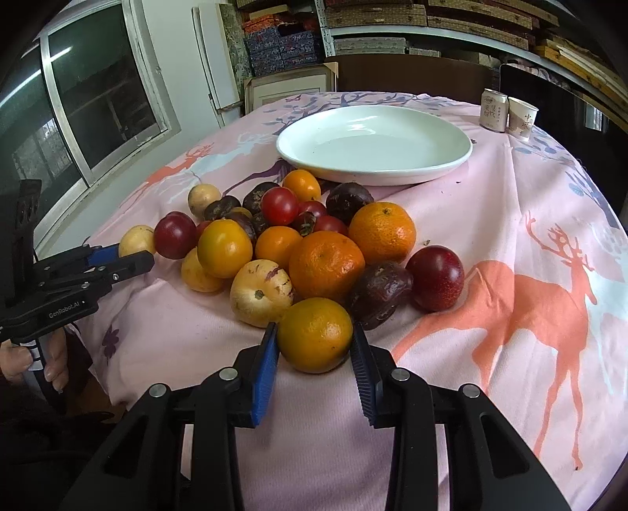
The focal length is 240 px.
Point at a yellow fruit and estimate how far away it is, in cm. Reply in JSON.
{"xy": [314, 330], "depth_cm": 10.3}
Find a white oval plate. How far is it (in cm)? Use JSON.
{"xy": [367, 144], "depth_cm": 30.2}
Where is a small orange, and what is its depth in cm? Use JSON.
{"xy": [275, 243], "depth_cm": 16.0}
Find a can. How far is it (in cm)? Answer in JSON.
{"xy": [493, 109], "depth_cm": 30.9}
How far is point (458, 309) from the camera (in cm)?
12.8
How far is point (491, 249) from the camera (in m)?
0.148
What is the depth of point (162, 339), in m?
0.137
